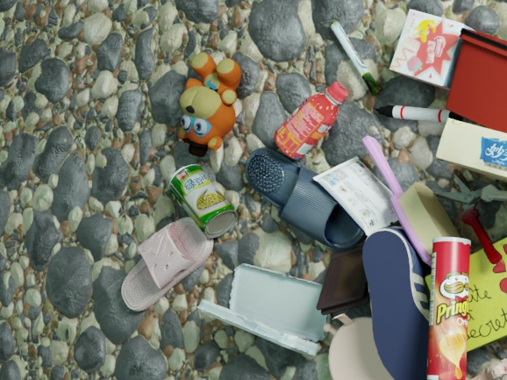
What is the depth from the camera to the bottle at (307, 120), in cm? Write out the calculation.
Edge pixels: (344, 86), (281, 153)
Actual size across the line of sight ≈ 14.5 cm
Size in pixels = √((344 - 281)² + (153 - 86)²) = 92 px
Focal length ≈ 800 px
Depth = focal length · actual size / size in pixels = 800 · 14.5 / 92 = 126.1 cm
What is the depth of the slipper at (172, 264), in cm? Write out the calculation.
Edge pixels: (122, 298), (204, 233)
Actual size across the line of sight ≈ 18.7 cm
Size in pixels = √((204 - 122)² + (298 - 233)²) = 105 px
Depth = focal length · actual size / size in pixels = 800 · 18.7 / 105 = 142.5 cm
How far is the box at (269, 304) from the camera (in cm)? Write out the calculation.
Edge pixels: (199, 302), (320, 347)
Actual size across the line of sight ≈ 20.6 cm
Size in pixels = √((320 - 199)² + (347 - 302)²) = 129 px
Depth = focal length · actual size / size in pixels = 800 · 20.6 / 129 = 127.8 cm
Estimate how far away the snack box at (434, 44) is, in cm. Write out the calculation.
Edge pixels: (440, 16), (418, 81)
Actual size across the line of sight ≈ 9.8 cm
Size in pixels = √((440 - 418)² + (81 - 16)²) = 69 px
Depth = focal length · actual size / size in pixels = 800 · 9.8 / 69 = 113.6 cm
